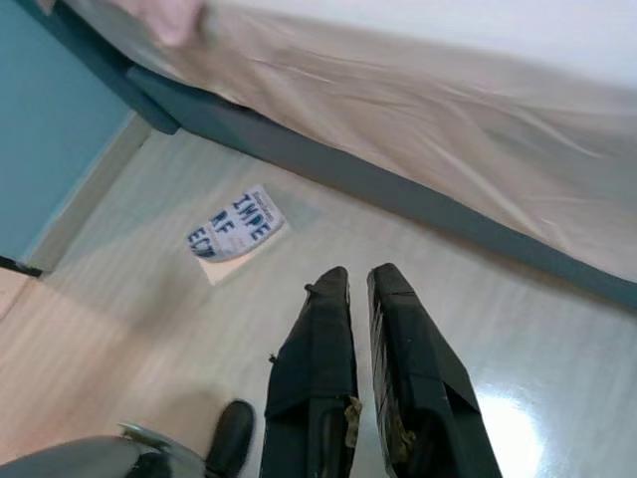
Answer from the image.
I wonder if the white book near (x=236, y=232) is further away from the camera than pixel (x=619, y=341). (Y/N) Y
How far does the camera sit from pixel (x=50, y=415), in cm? 81.5
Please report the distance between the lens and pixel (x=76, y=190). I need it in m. 0.942
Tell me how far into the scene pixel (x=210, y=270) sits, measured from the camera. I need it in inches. 31.7
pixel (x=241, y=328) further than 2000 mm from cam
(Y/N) N
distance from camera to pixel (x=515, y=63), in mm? 295
